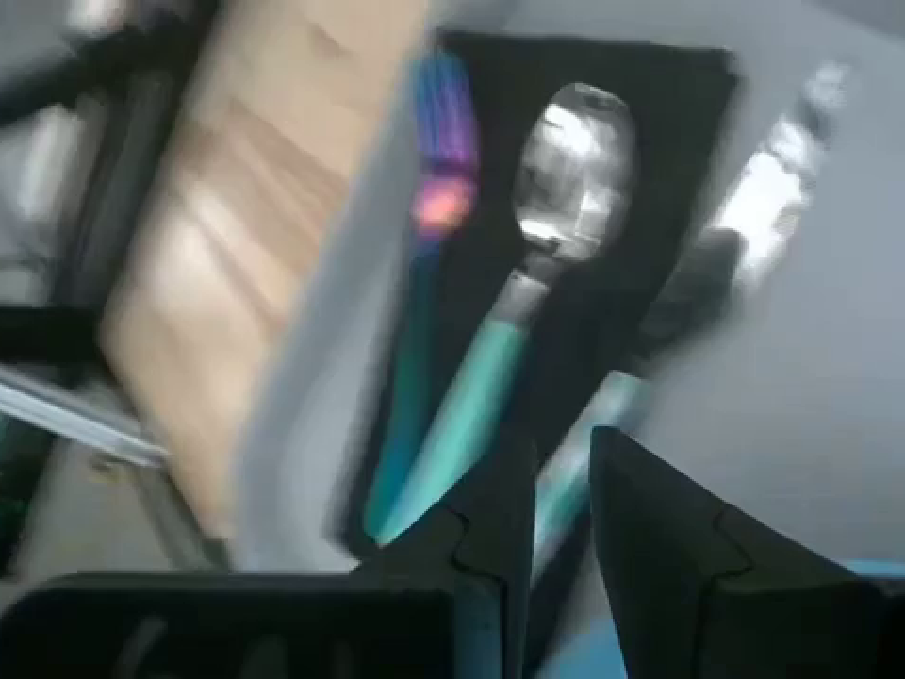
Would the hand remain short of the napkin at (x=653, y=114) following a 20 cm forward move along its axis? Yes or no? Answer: No.
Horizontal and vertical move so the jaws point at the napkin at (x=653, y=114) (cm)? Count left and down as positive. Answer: [-3.9, -5.5]
